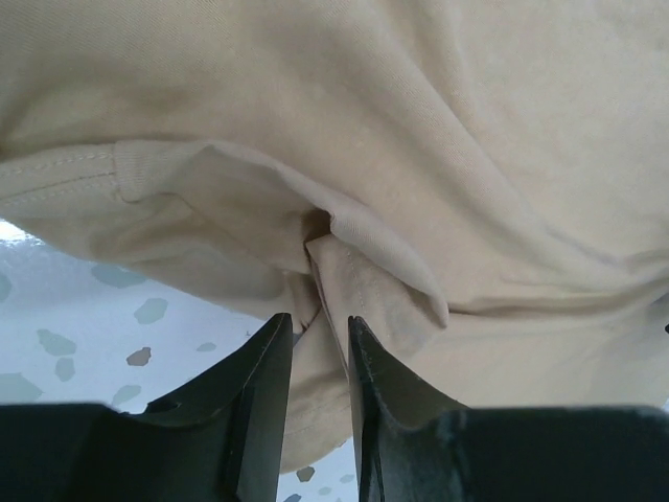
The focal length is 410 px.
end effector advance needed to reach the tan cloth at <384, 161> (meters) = 0.076
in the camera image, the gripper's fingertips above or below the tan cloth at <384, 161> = below
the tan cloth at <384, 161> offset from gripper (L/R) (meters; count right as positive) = +0.028
